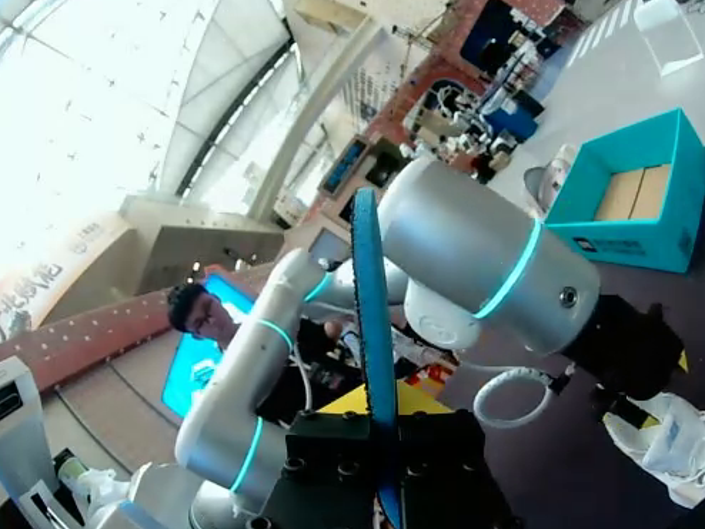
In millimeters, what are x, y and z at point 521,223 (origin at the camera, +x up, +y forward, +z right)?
(32, 197, 125)

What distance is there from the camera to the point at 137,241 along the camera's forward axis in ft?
15.516

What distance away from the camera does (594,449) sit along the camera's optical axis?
288 millimetres

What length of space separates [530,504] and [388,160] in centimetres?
684.2

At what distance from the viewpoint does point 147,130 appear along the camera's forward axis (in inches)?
180.04

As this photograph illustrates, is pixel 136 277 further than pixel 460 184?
Yes

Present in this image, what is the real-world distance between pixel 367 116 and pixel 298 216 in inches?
123.51

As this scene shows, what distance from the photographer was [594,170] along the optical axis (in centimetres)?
58.8

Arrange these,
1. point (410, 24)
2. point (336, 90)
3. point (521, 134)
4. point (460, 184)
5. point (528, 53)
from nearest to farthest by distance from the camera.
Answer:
point (460, 184) < point (521, 134) < point (528, 53) < point (410, 24) < point (336, 90)

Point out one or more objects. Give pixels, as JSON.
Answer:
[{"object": "insole", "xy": [371, 320]}, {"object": "shoe", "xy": [691, 444]}]

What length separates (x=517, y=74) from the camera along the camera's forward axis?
4.531 meters

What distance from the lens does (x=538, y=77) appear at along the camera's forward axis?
4.145 metres

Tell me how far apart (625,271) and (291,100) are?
25.787ft

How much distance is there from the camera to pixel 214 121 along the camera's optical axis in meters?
6.114

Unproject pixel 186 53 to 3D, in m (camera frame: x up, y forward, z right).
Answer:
(4.144, 4.172, -3.442)

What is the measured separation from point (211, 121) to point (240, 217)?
2590 millimetres

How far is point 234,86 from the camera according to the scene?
5933 millimetres

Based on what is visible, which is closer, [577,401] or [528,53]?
[577,401]
